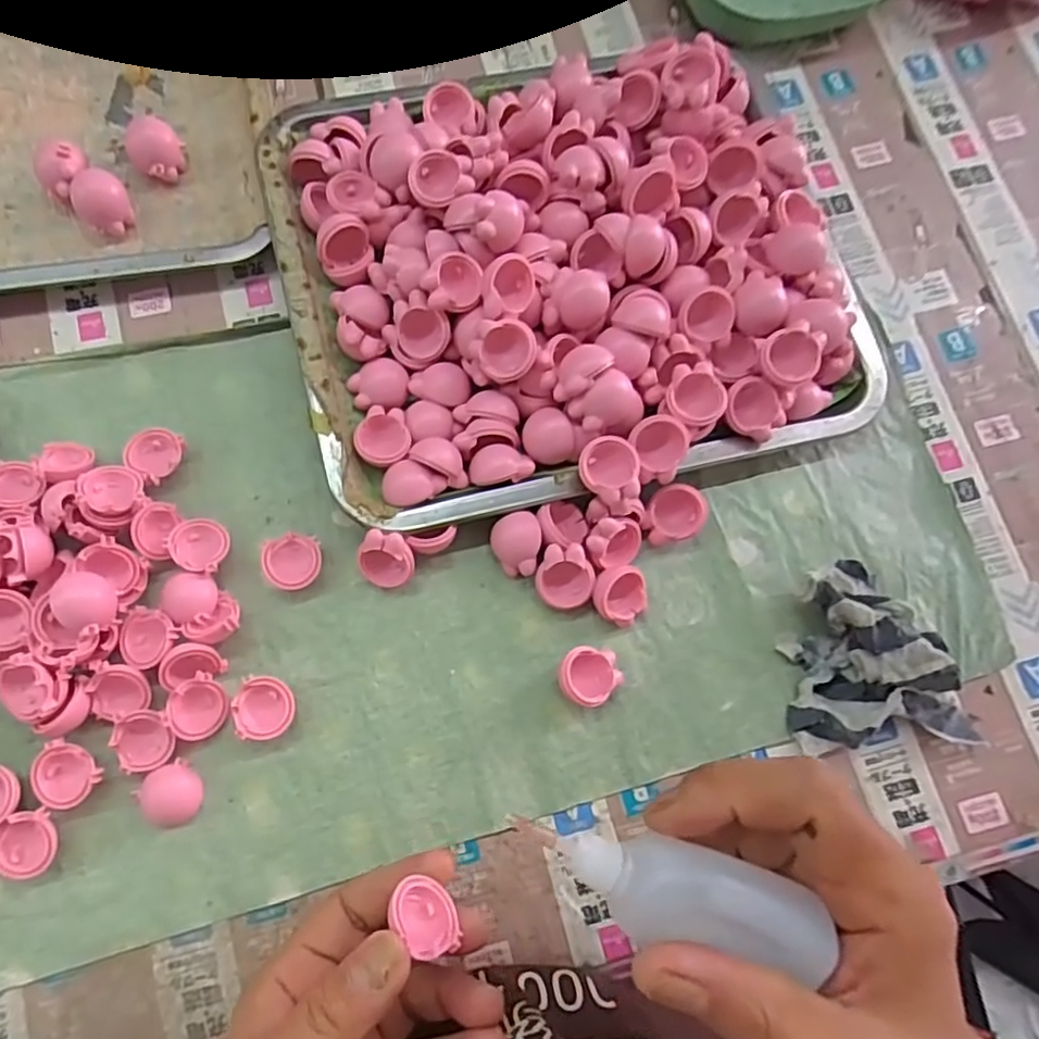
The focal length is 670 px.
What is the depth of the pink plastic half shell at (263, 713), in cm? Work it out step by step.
Opposite edges: (230, 709), (296, 709)
Actual span: about 3.3 cm
Apparent span = 296 - 230 = 66 px
Distance = focal length * actual span / apparent span = 670 * 3.3 / 66 = 33.5 cm
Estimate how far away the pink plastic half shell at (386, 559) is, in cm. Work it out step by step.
Opposite edges: (383, 530), (383, 589)
Actual span: about 3.0 cm
Apparent span = 589 - 530 = 59 px
Distance = focal length * actual span / apparent span = 670 * 3.0 / 59 = 34.1 cm
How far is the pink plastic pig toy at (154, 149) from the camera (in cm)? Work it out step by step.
Opposite edges: (155, 115), (155, 180)
Actual span: about 3.8 cm
Apparent span = 180 - 115 = 65 px
Distance = focal length * actual span / apparent span = 670 * 3.8 / 65 = 39.2 cm
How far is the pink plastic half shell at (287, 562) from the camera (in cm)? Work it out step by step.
Opposite edges: (260, 562), (322, 562)
Actual span: about 3.3 cm
Apparent span = 322 - 260 = 62 px
Distance = focal length * actual span / apparent span = 670 * 3.3 / 62 = 35.7 cm
